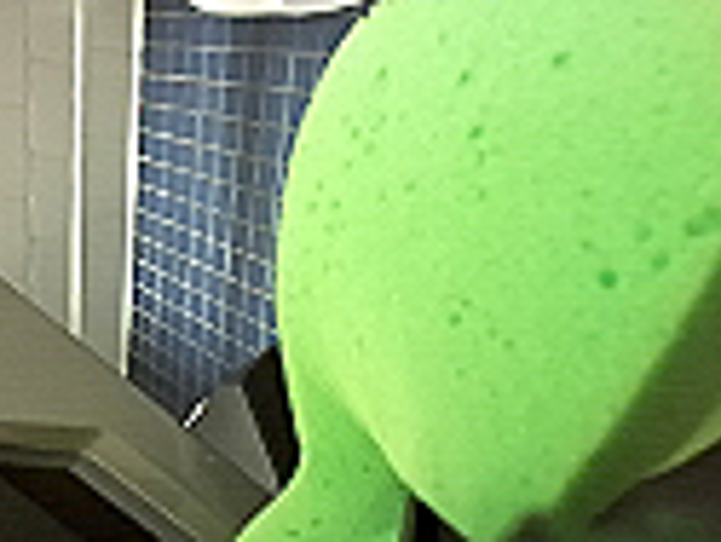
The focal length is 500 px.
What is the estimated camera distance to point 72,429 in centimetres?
19.9

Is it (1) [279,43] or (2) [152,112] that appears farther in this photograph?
(2) [152,112]

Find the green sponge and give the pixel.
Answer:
[527, 273]

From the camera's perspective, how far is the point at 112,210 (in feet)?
3.39

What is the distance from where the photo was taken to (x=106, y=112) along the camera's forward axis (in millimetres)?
976

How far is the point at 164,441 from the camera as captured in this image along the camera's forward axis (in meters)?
0.21

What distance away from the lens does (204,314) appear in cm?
92.4

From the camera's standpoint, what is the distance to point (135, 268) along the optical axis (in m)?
1.08

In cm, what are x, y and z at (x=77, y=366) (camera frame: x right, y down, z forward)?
(-11.9, 4.0, 21.5)

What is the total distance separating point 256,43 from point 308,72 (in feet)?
0.40

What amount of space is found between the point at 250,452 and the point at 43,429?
0.816ft

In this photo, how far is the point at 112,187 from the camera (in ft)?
3.35

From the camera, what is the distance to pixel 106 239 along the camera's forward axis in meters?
1.04

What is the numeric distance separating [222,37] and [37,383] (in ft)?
2.41

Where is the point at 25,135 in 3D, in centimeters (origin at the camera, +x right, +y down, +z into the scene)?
(-58.1, -23.6, 89.5)

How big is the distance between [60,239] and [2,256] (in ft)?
0.32

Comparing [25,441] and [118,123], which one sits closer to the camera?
[25,441]

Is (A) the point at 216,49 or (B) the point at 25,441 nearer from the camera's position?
(B) the point at 25,441
